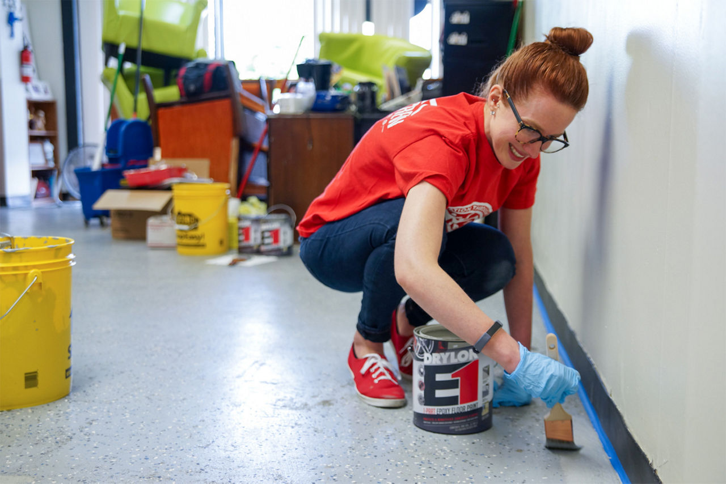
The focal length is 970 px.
Question: Give your best guess for how wide the yellow bucket at (201, 217) is. In m, please. Just the number.
Answer: 0.26

Question: how far is the yellow bucket at (201, 217) from the paper on floor at (244, 263) in real life
In m, please. Just the number.
Answer: 0.37

Question: What's the span of the paper on floor along its longest direction in m? Just the number.
Answer: 0.35

Question: please estimate depth for the paper on floor
In m, please. Just the number.
Answer: 4.71

Question: How far is the yellow bucket at (201, 217) from where the picture was taken in m? Just the number.
Answer: 4.89

